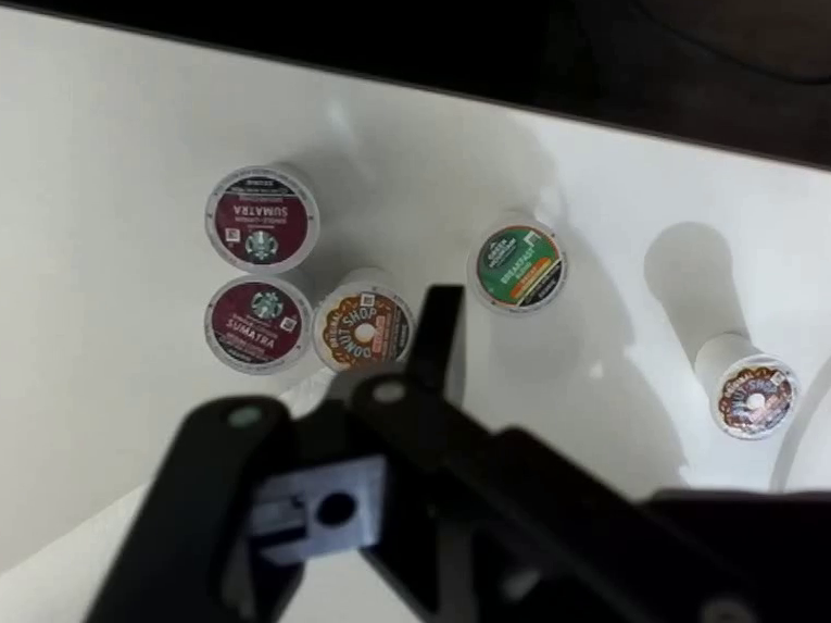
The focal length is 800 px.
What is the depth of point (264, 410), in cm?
10.9
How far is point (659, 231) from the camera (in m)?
0.43
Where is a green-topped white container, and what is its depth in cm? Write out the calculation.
Position in the image: (518, 268)
Endpoints: (491, 309), (547, 225)
Size in the image = √((547 − 491)² + (309 − 225)²) = 101 px
True size ≈ 4.9 cm
Distance = focal length × true size ÷ size in the image = 800 × 4.9 ÷ 101 = 38.8 cm
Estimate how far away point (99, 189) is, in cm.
38.9
